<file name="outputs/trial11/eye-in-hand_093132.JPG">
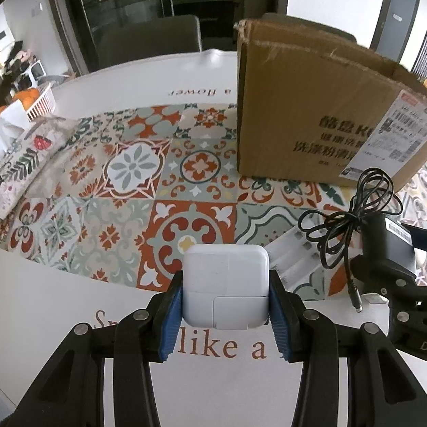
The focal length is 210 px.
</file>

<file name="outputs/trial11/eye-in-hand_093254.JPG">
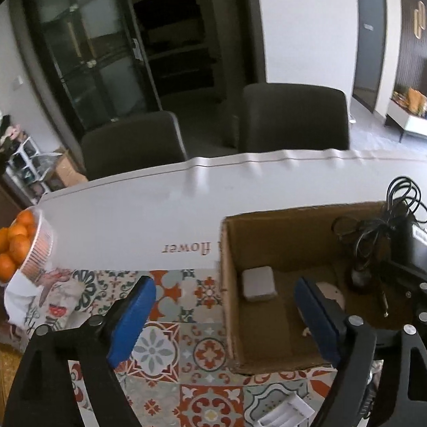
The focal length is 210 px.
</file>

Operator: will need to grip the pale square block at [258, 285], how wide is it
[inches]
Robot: 1.8 in.
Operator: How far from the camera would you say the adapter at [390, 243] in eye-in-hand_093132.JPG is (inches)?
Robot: 4.5 in.
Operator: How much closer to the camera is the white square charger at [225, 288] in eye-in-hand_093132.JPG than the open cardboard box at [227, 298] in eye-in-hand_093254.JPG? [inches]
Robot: 2.7 in.
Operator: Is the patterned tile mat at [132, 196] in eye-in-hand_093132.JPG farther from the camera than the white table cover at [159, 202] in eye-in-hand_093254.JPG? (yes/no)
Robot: No.
